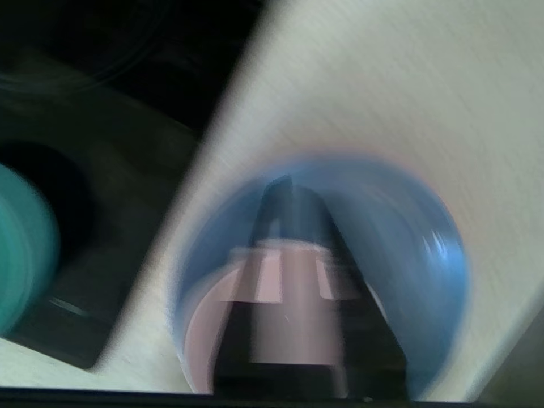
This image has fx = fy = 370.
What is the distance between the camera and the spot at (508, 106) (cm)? 27.7 cm
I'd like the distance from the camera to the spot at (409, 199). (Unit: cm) 27.7 cm
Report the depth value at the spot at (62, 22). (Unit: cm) 22.7 cm
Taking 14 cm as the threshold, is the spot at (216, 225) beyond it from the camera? Yes
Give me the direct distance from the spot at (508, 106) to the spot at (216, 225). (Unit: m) 0.232 m
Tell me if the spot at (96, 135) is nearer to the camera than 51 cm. Yes
